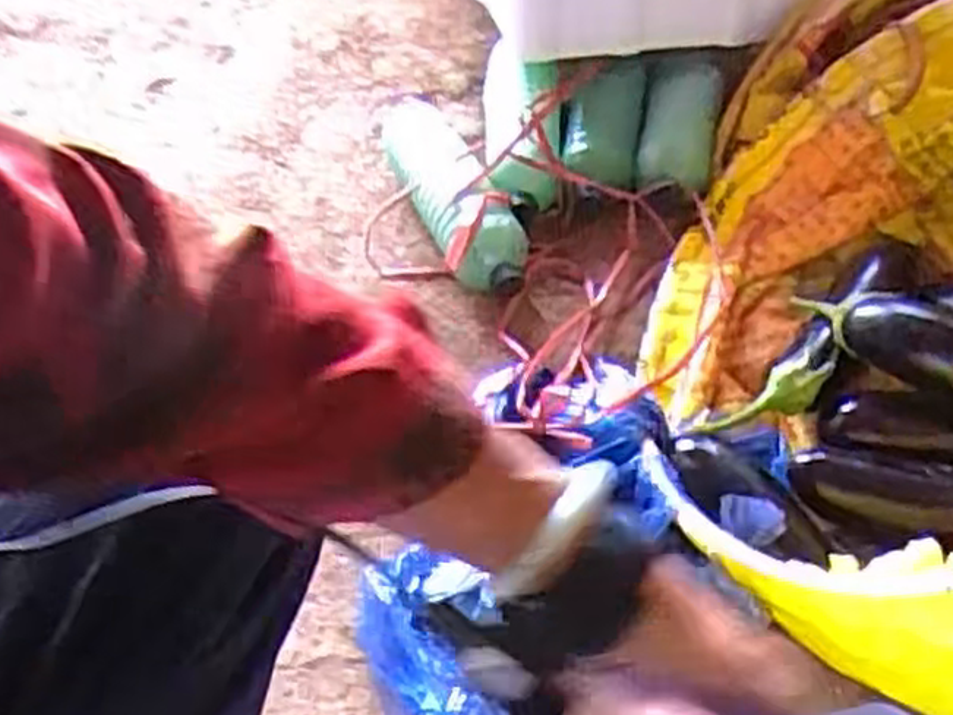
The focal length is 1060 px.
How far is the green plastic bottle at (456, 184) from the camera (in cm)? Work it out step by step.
Edge pixels: (399, 102), (507, 283)
True span ≈ 20.6 cm
Span in pixels = sqrt((507 - 399)^2 + (283 - 102)^2) = 211 px
Distance from the camera = focal length * true span / span in pixels = 1060 * 20.6 / 211 = 103.5 cm
